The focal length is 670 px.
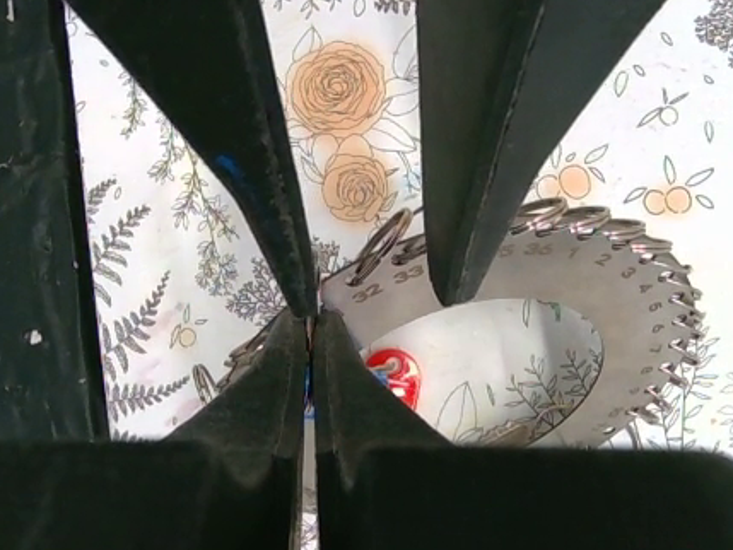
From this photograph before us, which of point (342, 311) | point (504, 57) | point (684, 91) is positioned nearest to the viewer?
point (504, 57)

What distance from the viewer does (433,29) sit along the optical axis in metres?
0.103

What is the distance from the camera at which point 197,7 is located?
6.2cm

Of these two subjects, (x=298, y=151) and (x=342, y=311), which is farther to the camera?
(x=298, y=151)

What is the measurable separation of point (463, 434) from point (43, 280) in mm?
184

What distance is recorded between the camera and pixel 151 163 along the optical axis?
27.3 centimetres

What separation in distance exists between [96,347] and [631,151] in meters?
0.225

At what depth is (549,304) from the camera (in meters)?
0.253

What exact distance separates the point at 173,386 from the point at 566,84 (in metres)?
0.224

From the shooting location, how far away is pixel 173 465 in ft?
0.109

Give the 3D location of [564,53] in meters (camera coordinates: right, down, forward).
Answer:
(0.022, -0.024, 0.074)

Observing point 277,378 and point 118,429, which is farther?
point 118,429

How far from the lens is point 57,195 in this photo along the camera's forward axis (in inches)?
11.02

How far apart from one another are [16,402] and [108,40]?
0.258 metres

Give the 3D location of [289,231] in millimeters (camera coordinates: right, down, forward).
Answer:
(-11, -6, 97)

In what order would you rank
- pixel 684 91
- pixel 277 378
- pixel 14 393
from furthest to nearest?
1. pixel 14 393
2. pixel 684 91
3. pixel 277 378

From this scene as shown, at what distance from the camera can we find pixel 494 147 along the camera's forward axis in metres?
0.087

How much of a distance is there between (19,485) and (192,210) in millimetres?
248

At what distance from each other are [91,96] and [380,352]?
6.45 inches

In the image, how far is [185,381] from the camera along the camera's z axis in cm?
26.7

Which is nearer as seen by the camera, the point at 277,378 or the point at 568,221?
the point at 277,378

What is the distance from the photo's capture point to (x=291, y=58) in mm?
270

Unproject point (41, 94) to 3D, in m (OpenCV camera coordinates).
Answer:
(-0.144, -0.080, 0.283)
